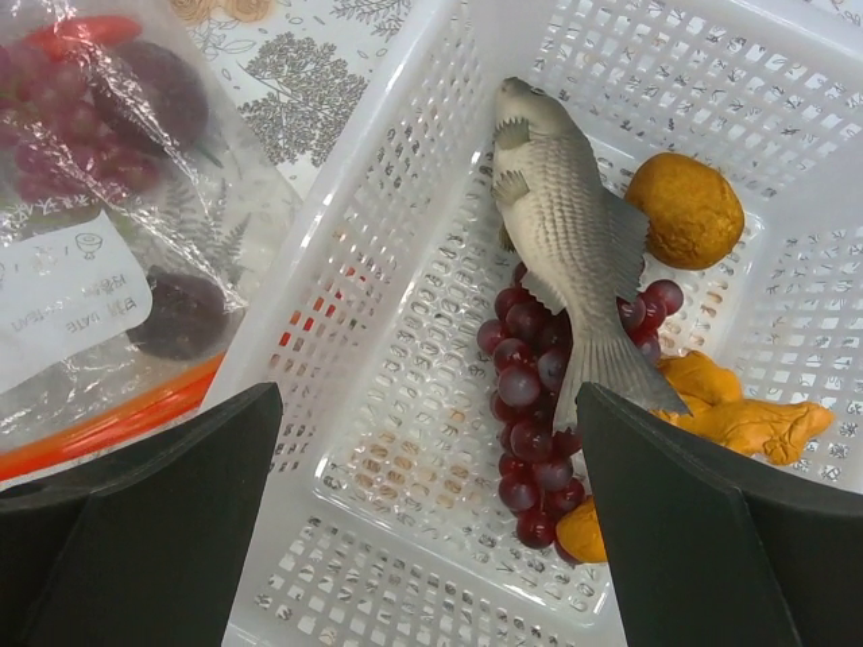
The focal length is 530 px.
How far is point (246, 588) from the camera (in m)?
0.226
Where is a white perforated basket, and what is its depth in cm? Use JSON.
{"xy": [384, 545], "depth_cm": 30.5}
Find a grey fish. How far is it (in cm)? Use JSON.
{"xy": [576, 236], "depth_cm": 25.7}
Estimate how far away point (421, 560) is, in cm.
30.5
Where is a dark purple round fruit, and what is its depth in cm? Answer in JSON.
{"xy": [186, 322], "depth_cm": 31.8}
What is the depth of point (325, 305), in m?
0.248
